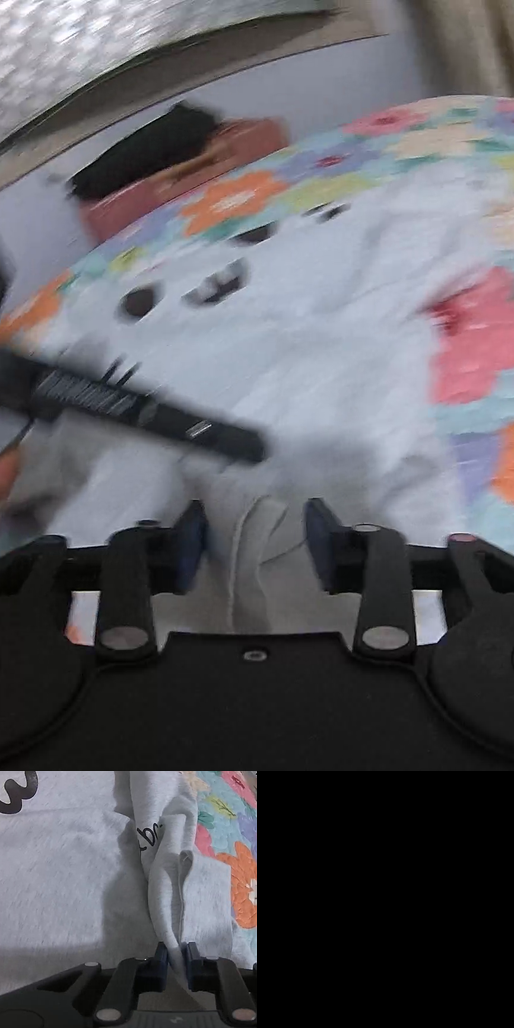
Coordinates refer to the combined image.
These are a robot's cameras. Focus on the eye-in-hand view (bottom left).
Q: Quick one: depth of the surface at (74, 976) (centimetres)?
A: Maybe 8.8 cm.
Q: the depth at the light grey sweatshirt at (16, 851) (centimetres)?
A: About 17.4 cm from the camera.
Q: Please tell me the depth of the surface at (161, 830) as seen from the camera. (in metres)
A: Roughly 0.198 m.
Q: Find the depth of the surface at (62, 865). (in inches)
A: Estimated at 7.3 in.
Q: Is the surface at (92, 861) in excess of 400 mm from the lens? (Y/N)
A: N.
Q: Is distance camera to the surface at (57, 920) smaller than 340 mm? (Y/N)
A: Y.
